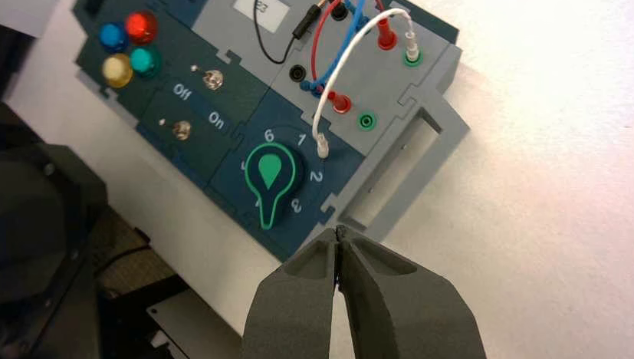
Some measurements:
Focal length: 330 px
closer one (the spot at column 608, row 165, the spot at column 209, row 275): The spot at column 608, row 165.
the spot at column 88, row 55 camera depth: 32.9 cm.
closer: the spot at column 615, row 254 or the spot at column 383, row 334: The spot at column 383, row 334.
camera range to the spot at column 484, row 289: 29.9 cm.
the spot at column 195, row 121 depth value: 29.2 cm.
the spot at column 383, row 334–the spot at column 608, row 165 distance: 30.5 cm.
